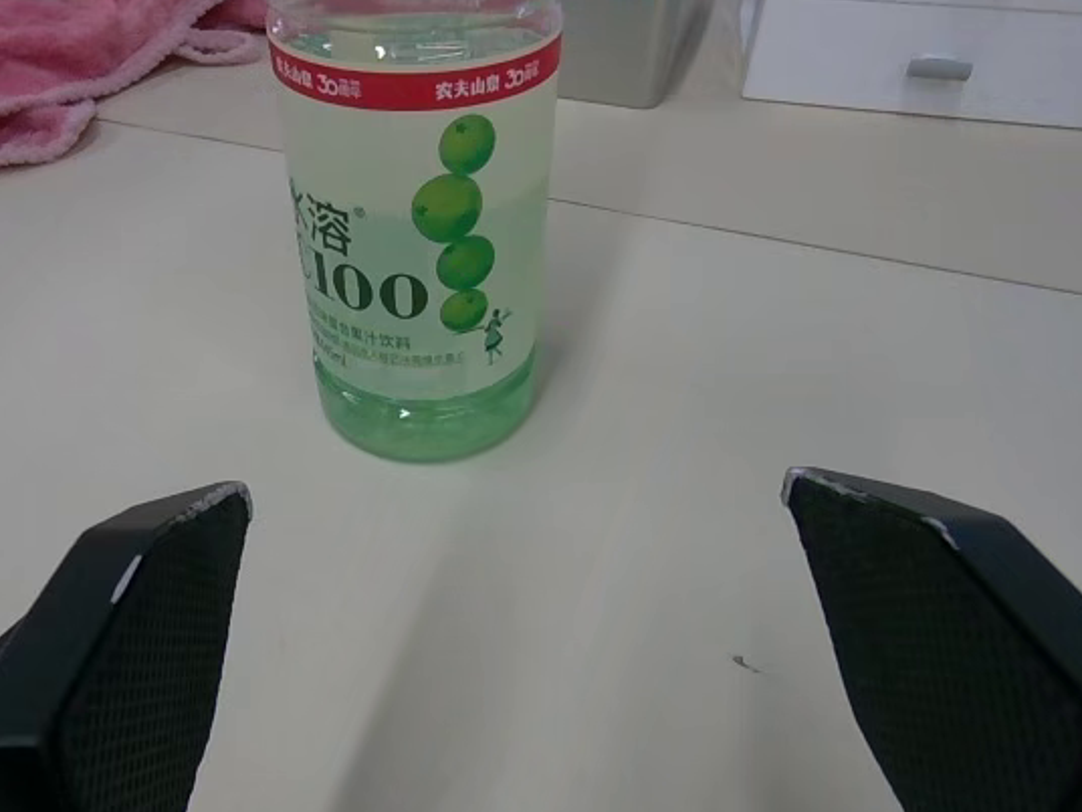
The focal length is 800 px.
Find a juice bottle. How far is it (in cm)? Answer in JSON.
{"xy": [414, 229], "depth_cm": 16.5}
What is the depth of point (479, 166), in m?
0.160
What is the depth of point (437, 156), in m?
0.155
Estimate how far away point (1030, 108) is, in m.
0.364
